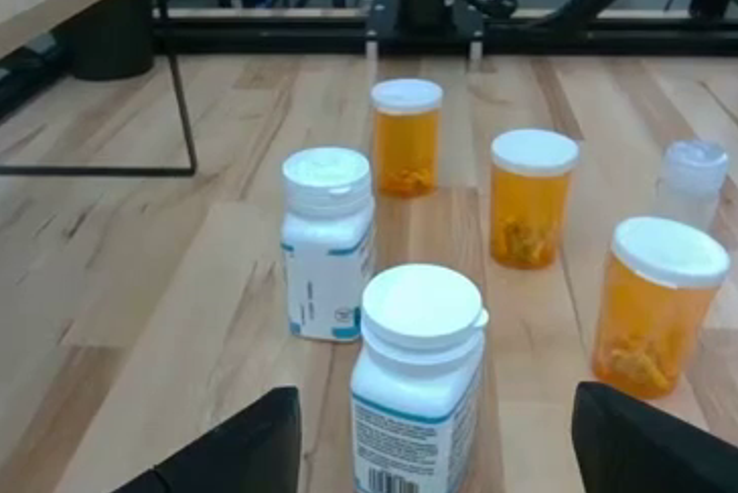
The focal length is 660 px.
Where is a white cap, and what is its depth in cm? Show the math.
Location: (668, 252)
Opposite edges: (615, 235), (727, 272)
Size in the image = sqrt((727 - 615)^2 + (272 - 235)^2) = 118 px
Real size: about 4.3 cm
Depth = focal length * real size / size in the image = 660 * 4.3 / 118 = 24.1 cm
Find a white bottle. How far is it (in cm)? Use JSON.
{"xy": [416, 376], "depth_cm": 20.8}
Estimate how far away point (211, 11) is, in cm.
75.7
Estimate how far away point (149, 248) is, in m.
0.397
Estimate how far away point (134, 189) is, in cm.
45.9
